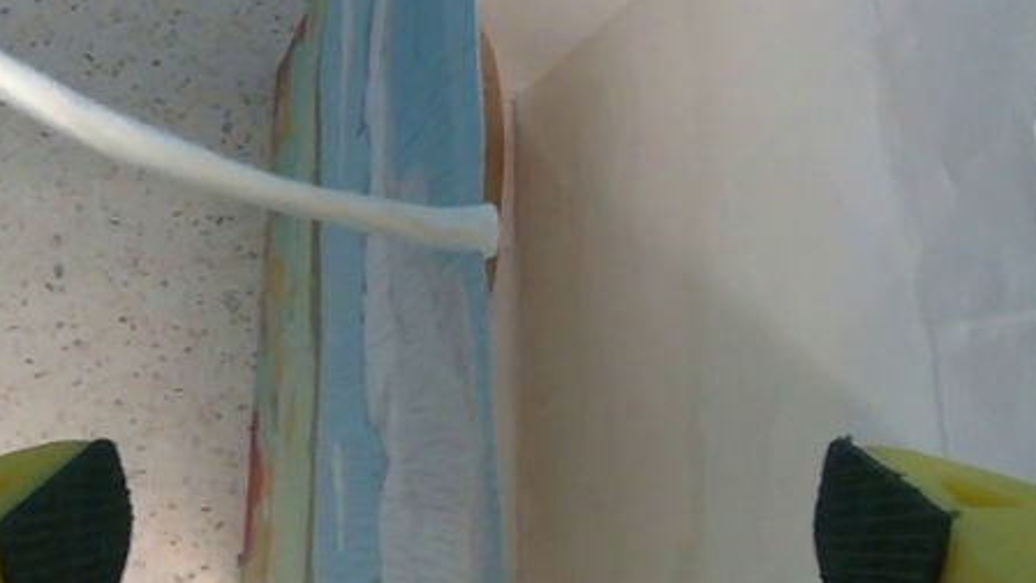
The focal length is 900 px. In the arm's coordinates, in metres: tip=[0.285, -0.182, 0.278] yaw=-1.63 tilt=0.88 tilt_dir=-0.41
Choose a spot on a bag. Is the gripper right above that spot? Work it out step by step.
Bag: pixel (842, 174)
Where the gripper would land: (192, 480)
Gap right in the picture ≈ 0.129 m
Gap up in the picture ≈ 0.073 m
Picture right, in the arm's axes = (cos(yaw), sin(yaw)) = (cos(-1.63), sin(-1.63)) = (-0.059, -0.998)
Picture up, in the arm's axes = (-sin(yaw), cos(yaw)) = (0.998, -0.059)
Move = gap right · picture right + gap up · picture up = 0.129 · (-0.059, -0.998) + 0.073 · (0.998, -0.059) = (0.065, -0.133) m
Target = tip + move = (0.285, -0.182) + (0.065, -0.133) = (0.350, -0.315) m
Length of the move = √(0.065² + (-0.133)²) = 0.148 m
Lined up (within 0.02 m)? 0.148 ≥ 0.02, so no
